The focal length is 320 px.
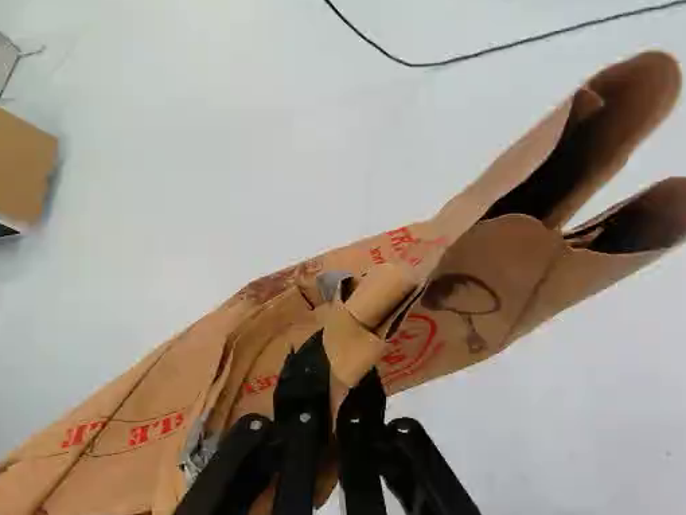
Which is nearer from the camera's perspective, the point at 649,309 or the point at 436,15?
the point at 649,309

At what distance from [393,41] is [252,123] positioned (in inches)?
24.62

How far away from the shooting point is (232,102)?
1375 millimetres

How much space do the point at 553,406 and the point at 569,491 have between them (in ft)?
0.59

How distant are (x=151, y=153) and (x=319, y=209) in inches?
31.93

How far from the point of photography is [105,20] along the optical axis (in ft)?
6.03

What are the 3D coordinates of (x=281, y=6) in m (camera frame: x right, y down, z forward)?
(-0.281, -1.124, 1.547)

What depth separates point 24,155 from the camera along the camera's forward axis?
1.26 meters

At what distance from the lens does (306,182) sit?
1.15 metres

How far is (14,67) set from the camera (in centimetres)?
188.0

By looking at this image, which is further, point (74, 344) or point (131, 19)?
point (131, 19)

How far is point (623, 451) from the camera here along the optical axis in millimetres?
698

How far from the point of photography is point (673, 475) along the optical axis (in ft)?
2.17

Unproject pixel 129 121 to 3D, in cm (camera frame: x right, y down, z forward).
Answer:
(-96.0, -60.7, 146.4)

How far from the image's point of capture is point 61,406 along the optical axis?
99.6cm

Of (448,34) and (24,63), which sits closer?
(448,34)

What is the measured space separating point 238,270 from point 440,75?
0.98 m

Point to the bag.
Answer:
(141, 420)
